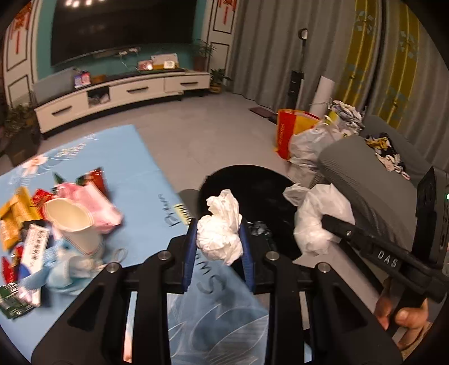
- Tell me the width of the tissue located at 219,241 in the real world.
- I'd put it at 28 mm.
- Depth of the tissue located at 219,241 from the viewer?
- I'd estimate 104 mm.
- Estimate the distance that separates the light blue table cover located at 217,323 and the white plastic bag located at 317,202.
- Around 180 mm.
